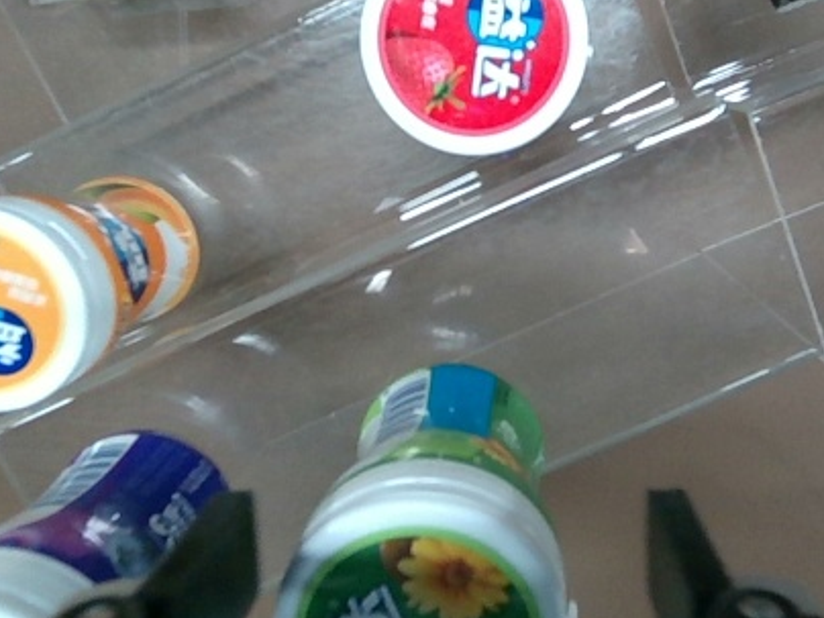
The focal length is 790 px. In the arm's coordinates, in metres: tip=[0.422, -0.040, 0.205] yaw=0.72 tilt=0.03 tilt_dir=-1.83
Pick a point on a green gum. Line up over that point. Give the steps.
Green gum: pixel (427, 614)
Spot straight below the gripper: (457, 507)
Gap right in the image ≈ -0.004 m
Gap up in the image ≈ -0.012 m
Image right, in the arm's axes = (cos(yaw), sin(yaw)) = (cos(0.72), sin(0.72)) = (0.752, 0.659)
Image up, in the arm's axes = (-sin(yaw), cos(yaw)) = (-0.659, 0.752)
Move = gap right * image right + gap up * image up = -0.004 * (0.752, 0.659) + (-0.012) * (-0.659, 0.752) = (0.005, -0.012) m
Goal = tip + move = (0.422, -0.040) + (0.005, -0.012) = (0.427, -0.052) m
Distance to move = sqrt(0.005^2 + (-0.012)^2) = 0.013 m
Lined up before moving (within 0.02 m)? 0.013 < 0.02, so yes
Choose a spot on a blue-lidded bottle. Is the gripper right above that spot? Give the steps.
Blue-lidded bottle: pixel (27, 563)
Spot straight below the gripper: (457, 507)
Gap right in the image ≈ -0.086 m
Gap up in the image ≈ -0.008 m
Image right, in the arm's axes = (cos(yaw), sin(yaw)) = (cos(0.72), sin(0.72)) = (0.752, 0.659)
Image up, in the arm's axes = (-sin(yaw), cos(yaw)) = (-0.659, 0.752)
Move = gap right * image right + gap up * image up = -0.086 * (0.752, 0.659) + (-0.008) * (-0.659, 0.752) = (-0.059, -0.063) m
Goal = tip + move = (0.422, -0.040) + (-0.059, -0.063) = (0.363, -0.103) m
Distance to move = sqrt((-0.059)^2 + (-0.063)^2) = 0.086 m
Lined up (within 0.02 m)? 0.086 >= 0.02, so no
